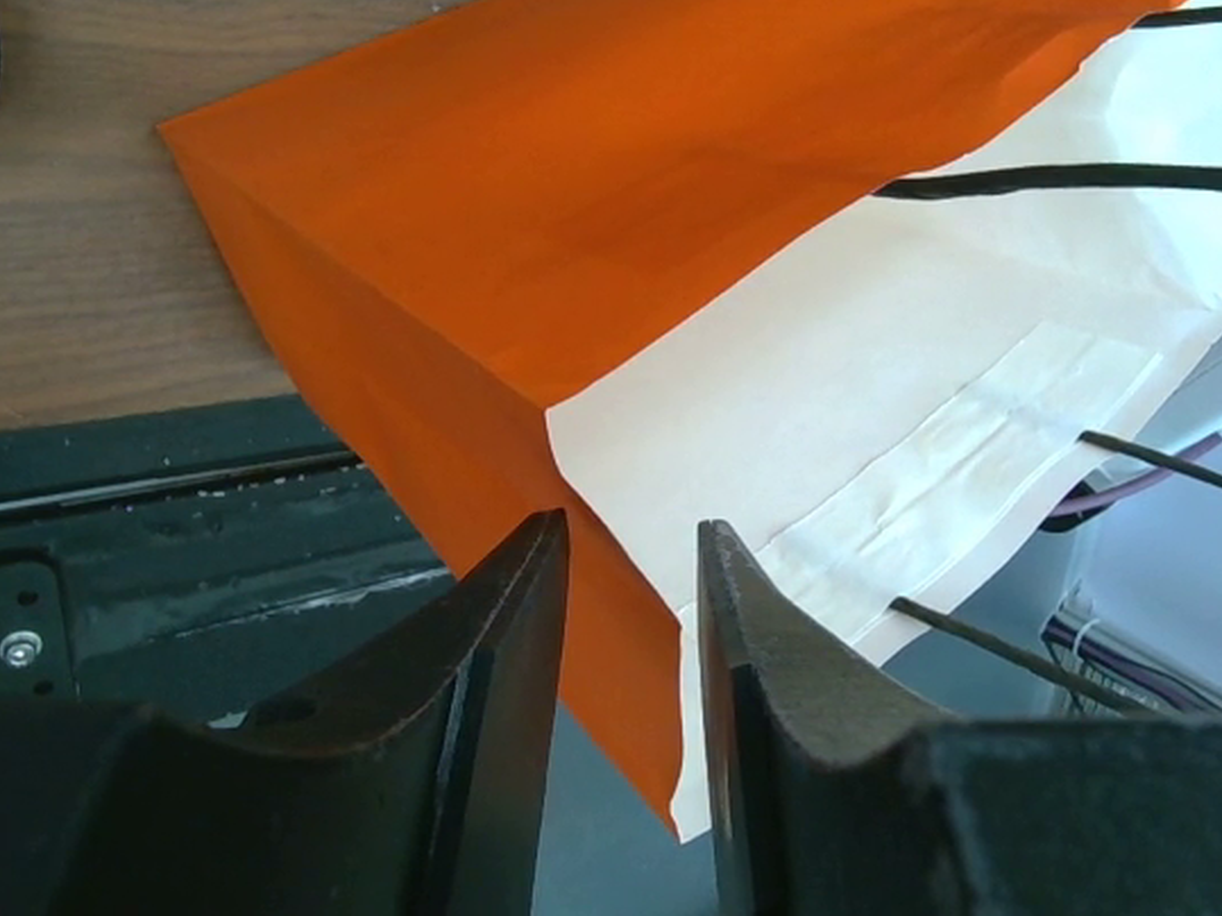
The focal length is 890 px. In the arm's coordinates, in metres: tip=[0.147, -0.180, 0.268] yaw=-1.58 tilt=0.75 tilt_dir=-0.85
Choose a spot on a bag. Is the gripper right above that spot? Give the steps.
Bag: pixel (556, 243)
Going straight down, the gripper lands at: (630, 531)
Error right in the image: about 0.009 m (as if seen from straight overhead; perspective puts the point's pixel left of the landing spot)
Error up in the image: about 0.040 m
Image right, in the arm's axes = (cos(yaw), sin(yaw)) = (cos(-1.58), sin(-1.58)) = (-0.009, -1.000)
Image up, in the arm's axes = (-sin(yaw), cos(yaw)) = (1.000, -0.009)
Move = error right * image right + error up * image up = 0.009 * (-0.009, -1.000) + 0.040 * (1.000, -0.009) = (0.040, -0.009) m
Target = tip + move = (0.147, -0.180) + (0.040, -0.009) = (0.187, -0.189) m
Length of the move = sqrt(0.040^2 + (-0.009)^2) = 0.041 m
Lined up (within 0.02 m)? 0.041 >= 0.02, so no
